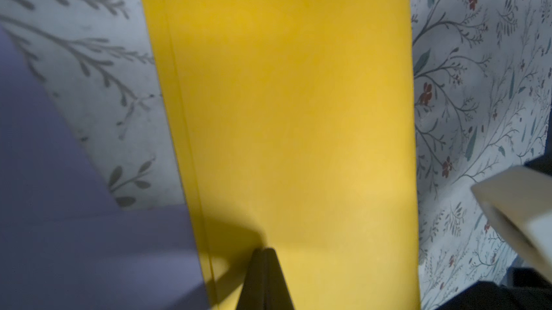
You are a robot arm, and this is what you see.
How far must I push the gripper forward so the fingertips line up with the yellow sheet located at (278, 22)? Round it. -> 3 centimeters
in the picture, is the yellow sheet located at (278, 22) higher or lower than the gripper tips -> higher
